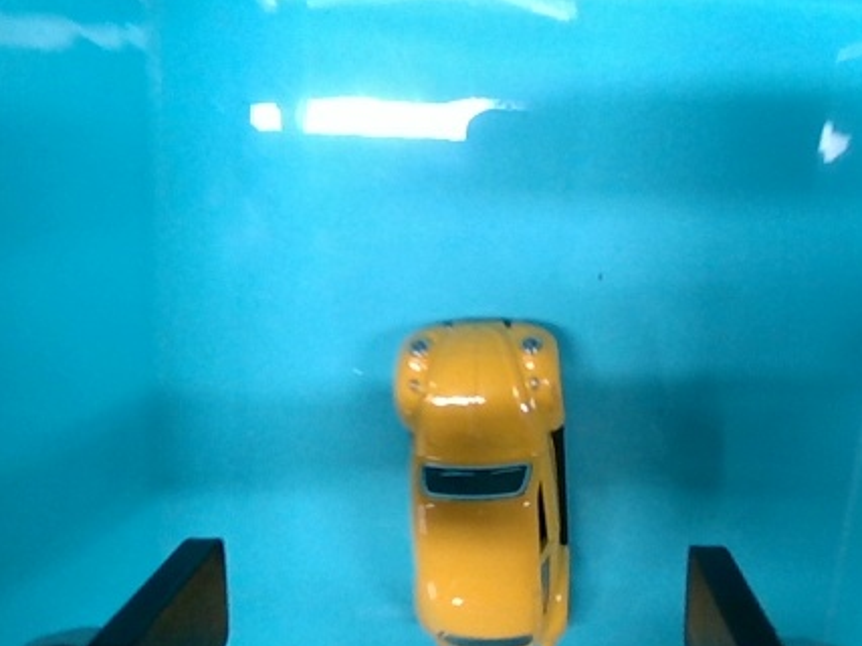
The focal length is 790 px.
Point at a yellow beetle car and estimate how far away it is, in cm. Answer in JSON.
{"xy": [485, 491], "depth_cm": 20.6}
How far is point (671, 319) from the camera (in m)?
0.224
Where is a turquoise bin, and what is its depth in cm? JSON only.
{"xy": [39, 328], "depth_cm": 18.9}
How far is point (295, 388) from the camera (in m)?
0.237
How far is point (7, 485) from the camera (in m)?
0.184
